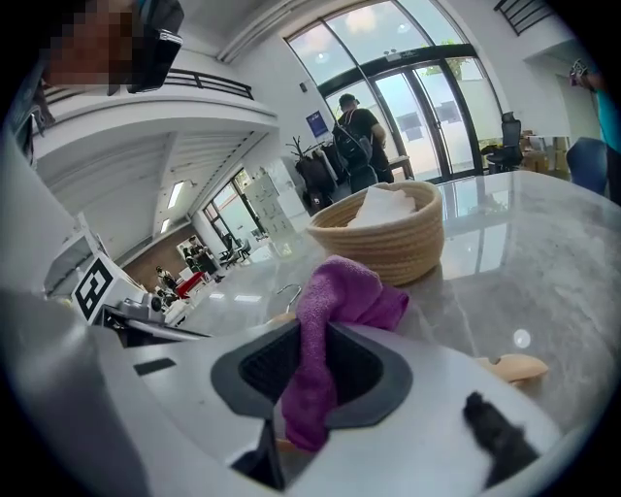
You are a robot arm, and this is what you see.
Depth reading at the spot at (x=216, y=316)? Use centimeters.
Around 31.3 cm.
Depth reading at the spot at (x=375, y=226)? Use centimeters.
Around 13.4 cm.
Depth reading at the spot at (x=312, y=202)? Use centimeters.
Around 250.7 cm.
Depth reading at the spot at (x=272, y=186)? Use centimeters.
Around 295.8 cm.
Depth reading at the spot at (x=210, y=306)? Use centimeters.
Around 38.8 cm.
